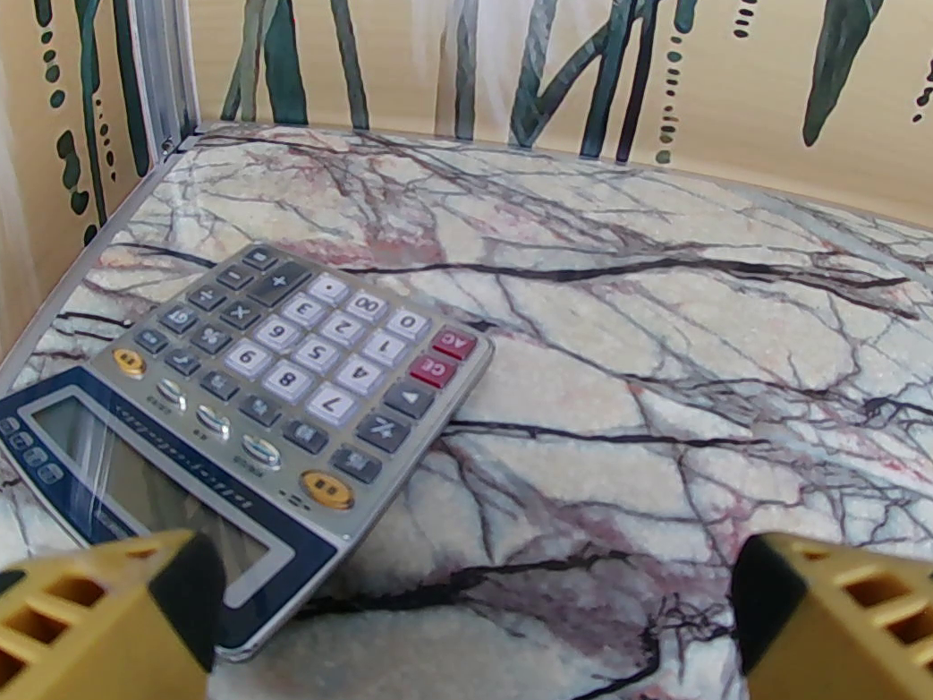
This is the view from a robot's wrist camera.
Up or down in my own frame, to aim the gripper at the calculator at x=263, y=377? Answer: down
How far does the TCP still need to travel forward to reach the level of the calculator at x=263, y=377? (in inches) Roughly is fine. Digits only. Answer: 5
